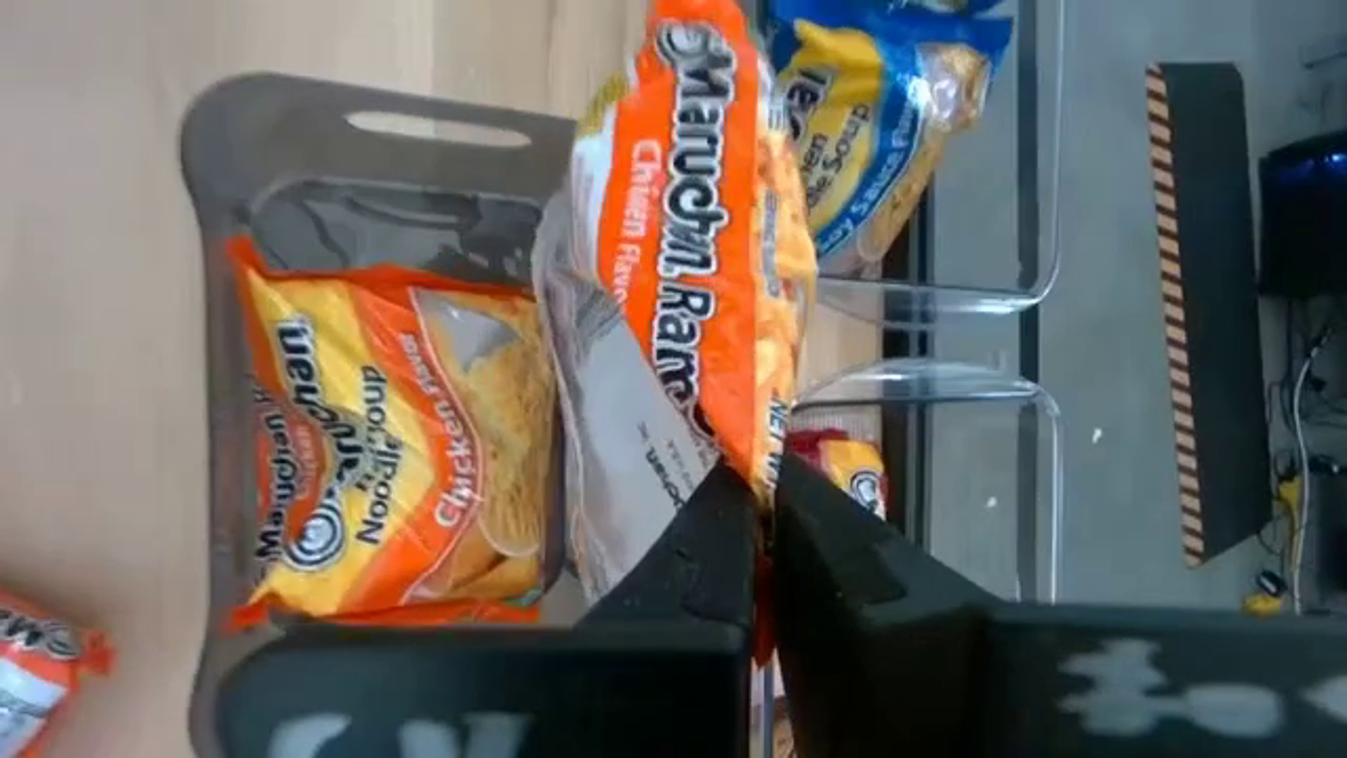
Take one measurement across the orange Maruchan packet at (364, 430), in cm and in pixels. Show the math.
Real size ≈ 10.2 cm
Endpoints: (257, 430), (552, 430)
Size in the image = 552 - 257 = 295 px
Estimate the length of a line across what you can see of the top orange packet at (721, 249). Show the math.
Real size ≈ 3.4 cm
Endpoints: (594, 275), (807, 233)
Size in the image = sqrt((807 - 594)^2 + (275 - 233)^2) = 217 px
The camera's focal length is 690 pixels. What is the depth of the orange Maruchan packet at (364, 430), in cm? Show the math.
Distance from the camera = focal length * real size / size in the image = 690 * 10.2 / 295 = 23.9 cm
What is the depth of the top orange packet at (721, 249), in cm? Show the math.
Distance from the camera = focal length * real size / size in the image = 690 * 3.4 / 217 = 10.8 cm
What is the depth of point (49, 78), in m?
0.221
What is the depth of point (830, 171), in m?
0.270
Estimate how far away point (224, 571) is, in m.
0.242
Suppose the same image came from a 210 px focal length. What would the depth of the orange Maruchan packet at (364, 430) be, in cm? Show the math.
Distance from the camera = focal length * real size / size in the image = 210 * 10.2 / 295 = 7.3 cm
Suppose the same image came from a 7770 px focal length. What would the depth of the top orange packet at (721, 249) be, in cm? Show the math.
Distance from the camera = focal length * real size / size in the image = 7770 * 3.4 / 217 = 121.7 cm
